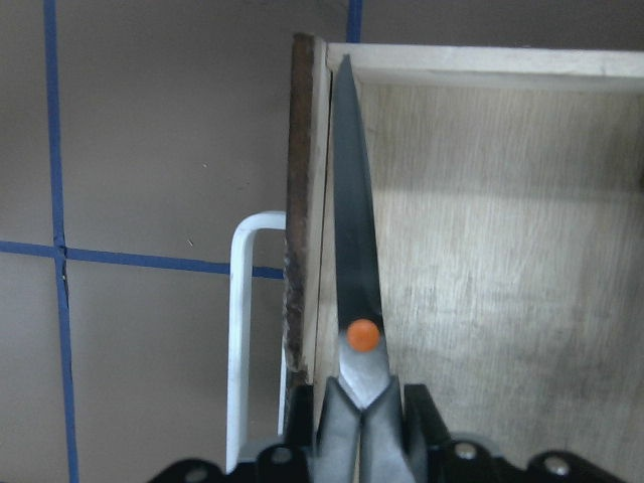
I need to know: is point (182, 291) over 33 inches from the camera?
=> no
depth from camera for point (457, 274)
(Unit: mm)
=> Depth: 251 millimeters.
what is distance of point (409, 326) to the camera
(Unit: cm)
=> That's 26.1 centimeters.
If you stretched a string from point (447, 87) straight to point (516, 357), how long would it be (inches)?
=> Around 5.9 inches.
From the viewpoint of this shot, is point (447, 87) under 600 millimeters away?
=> yes
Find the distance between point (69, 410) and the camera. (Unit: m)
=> Estimated at 0.436 meters.
